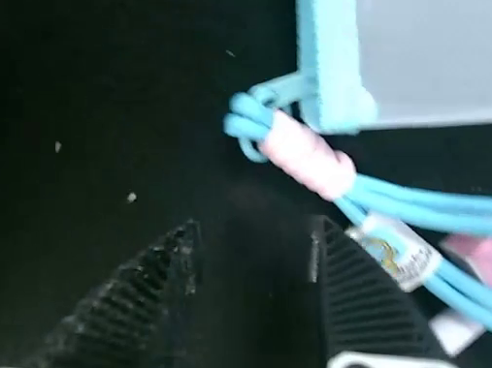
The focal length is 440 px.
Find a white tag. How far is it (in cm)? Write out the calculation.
Pixel: (409, 259)
Edges: (367, 217), (426, 277)
Apparent size = √((426 - 367)² + (277 - 217)²) = 84 px
Physical size ≈ 2.9 cm
Depth = focal length × physical size / apparent size = 440 × 2.9 / 84 = 15.2 cm
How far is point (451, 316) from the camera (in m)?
0.16
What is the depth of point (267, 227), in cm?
15.5
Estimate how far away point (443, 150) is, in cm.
15.6
